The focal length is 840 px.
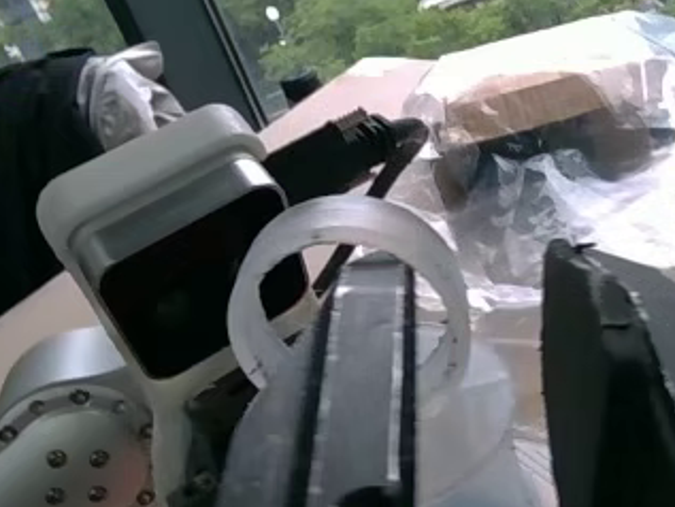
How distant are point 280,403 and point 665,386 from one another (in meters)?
0.032

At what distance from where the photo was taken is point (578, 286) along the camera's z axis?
8.6 cm

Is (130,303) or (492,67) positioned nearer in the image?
(130,303)

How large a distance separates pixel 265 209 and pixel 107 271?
0.034 metres

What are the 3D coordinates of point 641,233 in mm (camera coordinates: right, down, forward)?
(156, -10, 426)

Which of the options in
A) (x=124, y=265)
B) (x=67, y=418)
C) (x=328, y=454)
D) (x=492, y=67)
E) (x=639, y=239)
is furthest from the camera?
(x=492, y=67)

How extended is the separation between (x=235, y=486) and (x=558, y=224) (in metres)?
0.414

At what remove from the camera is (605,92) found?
1.630 feet

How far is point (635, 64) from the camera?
0.494 m

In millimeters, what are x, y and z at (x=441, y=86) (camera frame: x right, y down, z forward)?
(69, -110, 557)

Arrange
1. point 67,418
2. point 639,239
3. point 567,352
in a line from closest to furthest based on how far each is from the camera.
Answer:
point 567,352 < point 67,418 < point 639,239

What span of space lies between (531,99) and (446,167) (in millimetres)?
68

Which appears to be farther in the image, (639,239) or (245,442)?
(639,239)

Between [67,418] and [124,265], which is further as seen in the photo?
[67,418]

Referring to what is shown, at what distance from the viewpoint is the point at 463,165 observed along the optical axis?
1.744 ft

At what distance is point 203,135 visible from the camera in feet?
0.587

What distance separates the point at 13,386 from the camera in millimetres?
263

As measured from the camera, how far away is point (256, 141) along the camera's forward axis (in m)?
0.183

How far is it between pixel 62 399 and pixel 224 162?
112 millimetres

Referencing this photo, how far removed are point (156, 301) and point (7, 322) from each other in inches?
24.57

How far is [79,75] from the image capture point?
3.393ft

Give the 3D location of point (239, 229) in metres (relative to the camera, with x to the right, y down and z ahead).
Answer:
(-0.020, -0.005, 0.178)

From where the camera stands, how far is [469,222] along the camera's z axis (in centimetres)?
50.1
